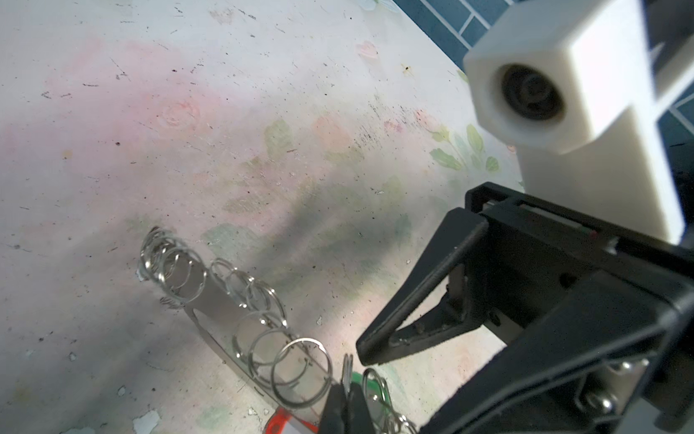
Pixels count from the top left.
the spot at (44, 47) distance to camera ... 0.25 meters.
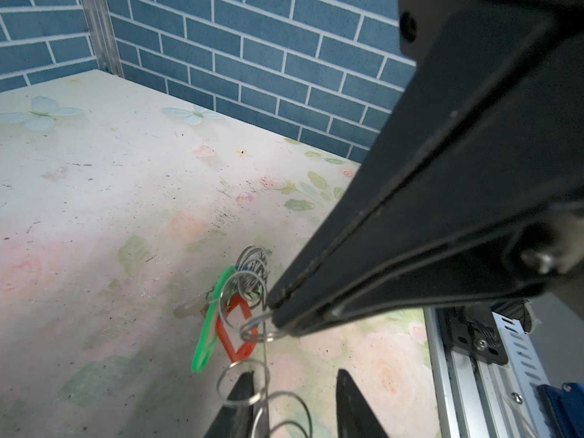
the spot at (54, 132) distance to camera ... 0.38 meters.
